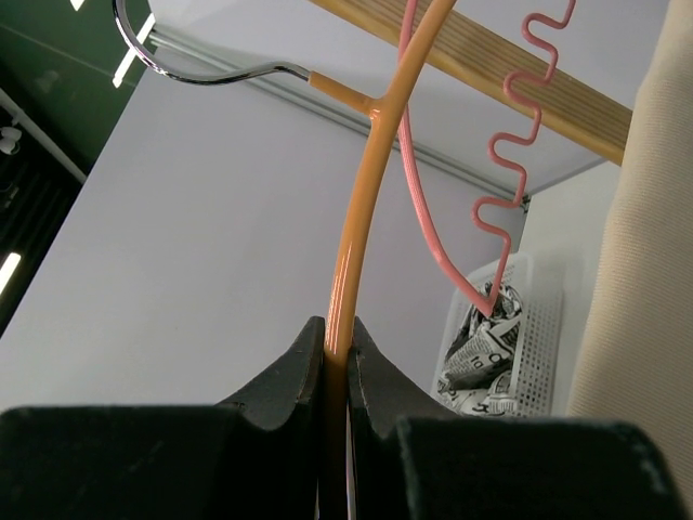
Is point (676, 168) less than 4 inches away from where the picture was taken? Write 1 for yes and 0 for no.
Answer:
0
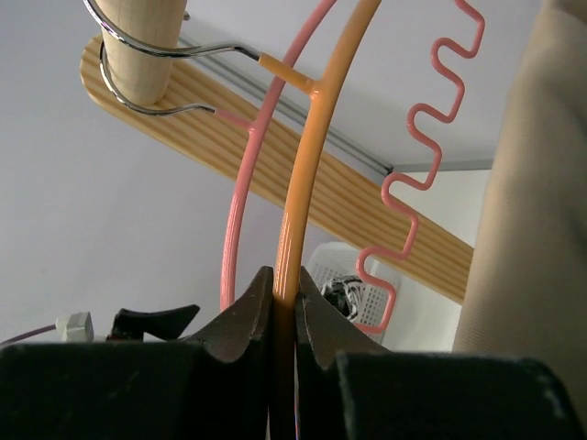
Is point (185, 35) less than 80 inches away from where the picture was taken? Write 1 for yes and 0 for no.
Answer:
1
